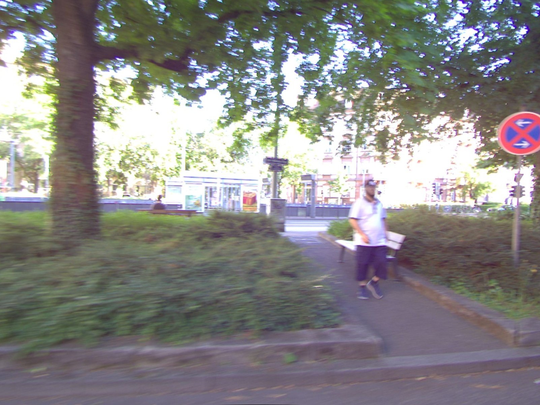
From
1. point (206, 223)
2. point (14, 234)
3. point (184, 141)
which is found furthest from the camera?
point (184, 141)

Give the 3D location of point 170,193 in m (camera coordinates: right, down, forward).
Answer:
(-9.12, -0.79, 30.19)

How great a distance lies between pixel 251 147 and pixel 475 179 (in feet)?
125

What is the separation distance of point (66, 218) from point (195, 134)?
40510 millimetres

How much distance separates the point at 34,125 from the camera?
33.9 m

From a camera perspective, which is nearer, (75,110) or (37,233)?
(75,110)

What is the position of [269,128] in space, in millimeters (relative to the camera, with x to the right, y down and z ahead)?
(-11, -2068, 9627)

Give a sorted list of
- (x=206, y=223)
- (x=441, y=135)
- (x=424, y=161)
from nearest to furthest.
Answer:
(x=206, y=223)
(x=441, y=135)
(x=424, y=161)

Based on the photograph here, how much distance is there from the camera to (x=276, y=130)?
956 cm

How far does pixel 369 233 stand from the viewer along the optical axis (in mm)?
4816

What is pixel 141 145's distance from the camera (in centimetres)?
3800

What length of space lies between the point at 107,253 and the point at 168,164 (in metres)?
38.4

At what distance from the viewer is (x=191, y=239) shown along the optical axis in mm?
6864

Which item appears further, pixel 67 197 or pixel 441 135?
pixel 441 135

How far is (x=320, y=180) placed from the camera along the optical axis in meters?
58.0

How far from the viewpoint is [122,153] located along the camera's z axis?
37.4 m

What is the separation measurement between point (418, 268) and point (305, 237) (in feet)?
16.4

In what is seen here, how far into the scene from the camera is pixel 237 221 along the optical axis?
6.82m

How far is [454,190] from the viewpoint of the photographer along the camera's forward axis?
60.1 metres

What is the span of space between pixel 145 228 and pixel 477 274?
677 centimetres

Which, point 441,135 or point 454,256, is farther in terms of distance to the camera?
point 441,135

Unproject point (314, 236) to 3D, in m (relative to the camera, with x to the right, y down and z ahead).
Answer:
(1.47, 1.08, 11.01)

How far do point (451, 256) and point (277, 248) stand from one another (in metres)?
2.92
